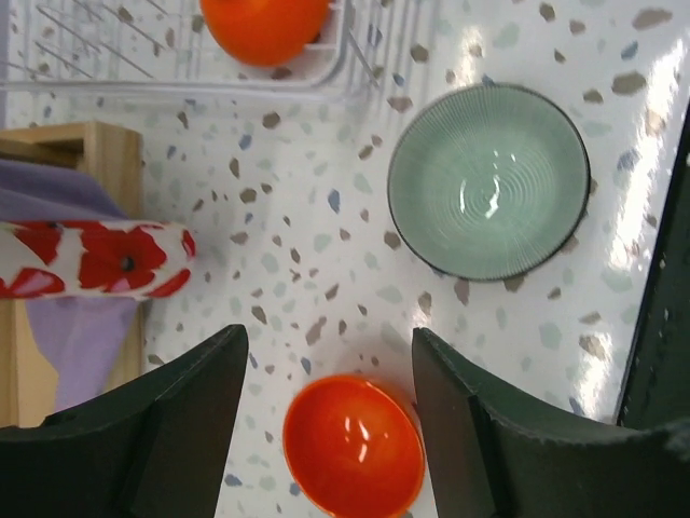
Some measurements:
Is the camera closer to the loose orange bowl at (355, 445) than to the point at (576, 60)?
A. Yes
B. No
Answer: B
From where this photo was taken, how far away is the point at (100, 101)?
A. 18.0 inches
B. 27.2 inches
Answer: A
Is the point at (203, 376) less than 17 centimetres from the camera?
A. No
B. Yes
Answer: B
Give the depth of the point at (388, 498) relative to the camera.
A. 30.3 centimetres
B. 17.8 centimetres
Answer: A
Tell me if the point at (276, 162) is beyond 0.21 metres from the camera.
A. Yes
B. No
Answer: A
